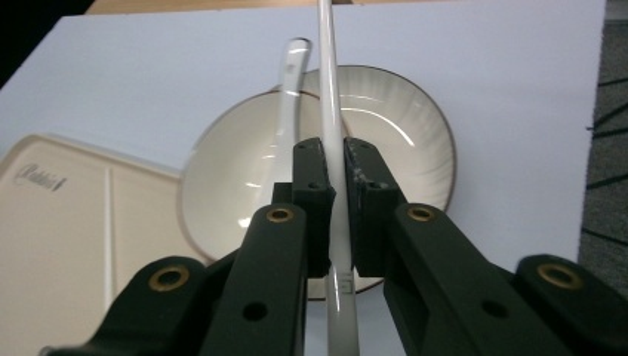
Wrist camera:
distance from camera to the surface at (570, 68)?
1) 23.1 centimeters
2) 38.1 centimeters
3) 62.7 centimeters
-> 1
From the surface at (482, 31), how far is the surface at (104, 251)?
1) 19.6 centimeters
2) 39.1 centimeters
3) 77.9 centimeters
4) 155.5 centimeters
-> 2
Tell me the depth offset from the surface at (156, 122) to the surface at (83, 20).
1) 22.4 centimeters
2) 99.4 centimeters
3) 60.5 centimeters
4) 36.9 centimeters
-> 1
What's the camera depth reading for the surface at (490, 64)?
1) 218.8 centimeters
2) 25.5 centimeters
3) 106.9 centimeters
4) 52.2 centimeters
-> 2
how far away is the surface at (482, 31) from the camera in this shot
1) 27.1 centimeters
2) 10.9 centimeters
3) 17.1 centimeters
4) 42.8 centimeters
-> 1
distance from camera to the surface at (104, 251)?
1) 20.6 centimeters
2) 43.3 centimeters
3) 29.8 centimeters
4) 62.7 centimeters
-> 3
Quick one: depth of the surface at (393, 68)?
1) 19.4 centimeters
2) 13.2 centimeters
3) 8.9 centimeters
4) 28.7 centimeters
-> 4
